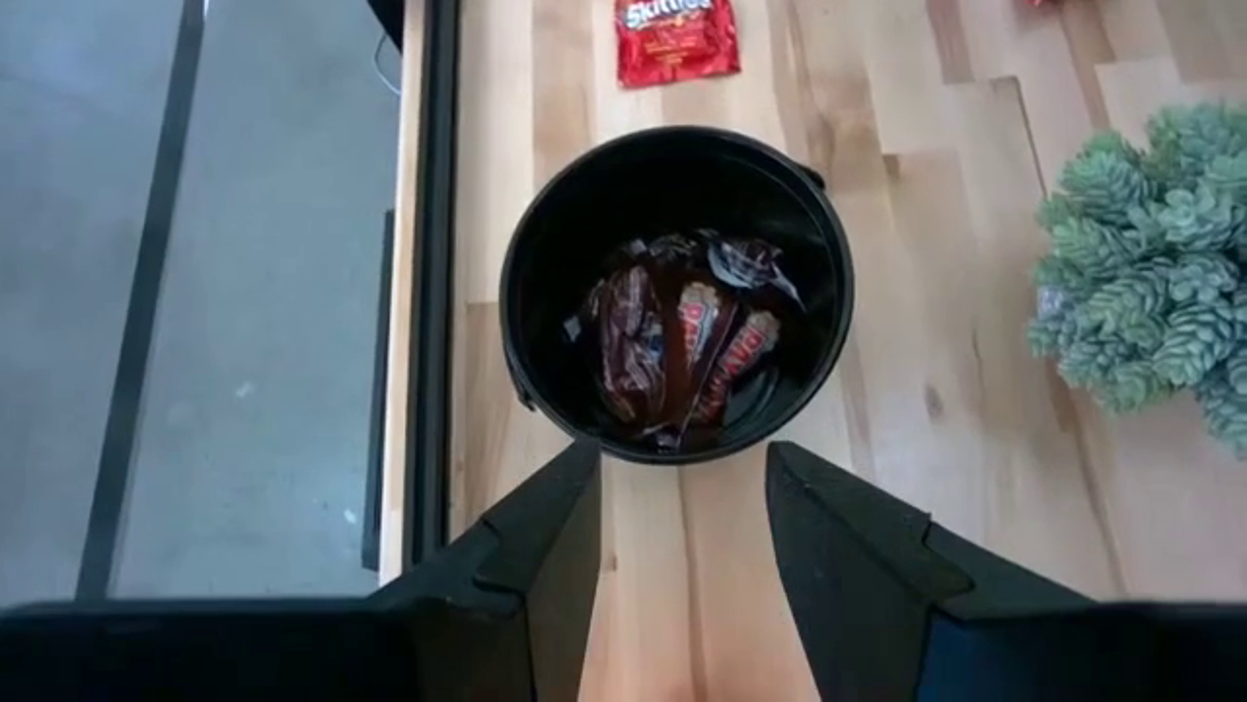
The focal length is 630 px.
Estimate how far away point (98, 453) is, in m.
1.35
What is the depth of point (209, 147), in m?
1.52
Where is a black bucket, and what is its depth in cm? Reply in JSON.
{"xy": [677, 178], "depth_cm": 30.1}
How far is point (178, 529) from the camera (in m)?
1.28
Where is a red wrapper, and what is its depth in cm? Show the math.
Location: (677, 32)
Edge pixels: (618, 43), (737, 43)
Span in pixels = 737 - 618 = 119 px
True span ≈ 7.8 cm
Distance from the camera = focal length * true span / span in pixels = 630 * 7.8 / 119 = 41.3 cm
